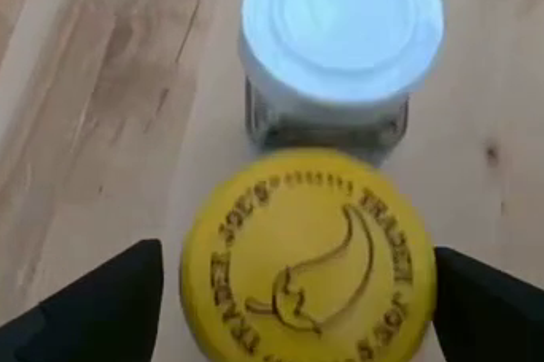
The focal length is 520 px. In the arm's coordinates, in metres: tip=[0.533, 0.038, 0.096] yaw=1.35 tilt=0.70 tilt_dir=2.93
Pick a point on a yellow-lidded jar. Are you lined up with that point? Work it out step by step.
Yellow-lidded jar: at (306, 278)
Spot straight below the gripper: (298, 266)
Offset right in the picture ≈ 0.000 m
Offset up in the picture ≈ -0.005 m
Picture right, in the arm's axes = (cos(yaw), sin(yaw)) = (cos(1.35), sin(1.35)) = (0.219, 0.976)
Picture up, in the arm's axes = (-sin(yaw), cos(yaw)) = (-0.976, 0.219)
Move = offset right · picture right + offset up · picture up = 0.000 · (0.219, 0.976) + (-0.005) · (-0.976, 0.219) = (0.005, -0.001) m
Goal = tip + move = (0.533, 0.038) + (0.005, -0.001) = (0.538, 0.037) m
Length of the move = √(0.005² + (-0.001)²) = 0.005 m
Lined up (within 0.02 m)? 0.005 < 0.02, so yes
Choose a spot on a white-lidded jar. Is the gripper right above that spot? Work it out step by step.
White-lidded jar: at (342, 19)
Spot straight below the gripper: (298, 266)
Offset right in the picture ≈ 0.010 m
Offset up in the picture ≈ 0.050 m
Picture right, in the arm's axes = (cos(yaw), sin(yaw)) = (cos(1.35), sin(1.35)) = (0.219, 0.976)
Picture up, in the arm's axes = (-sin(yaw), cos(yaw)) = (-0.976, 0.219)
Move = offset right · picture right + offset up · picture up = 0.010 · (0.219, 0.976) + 0.050 · (-0.976, 0.219) = (-0.047, 0.021) m
Goal = tip + move = (0.533, 0.038) + (-0.047, 0.021) = (0.486, 0.059) m
Length of the move = √((-0.047)² + 0.021²) = 0.051 m
Lined up (within 0.02 m)? 0.051 ≥ 0.02, so no
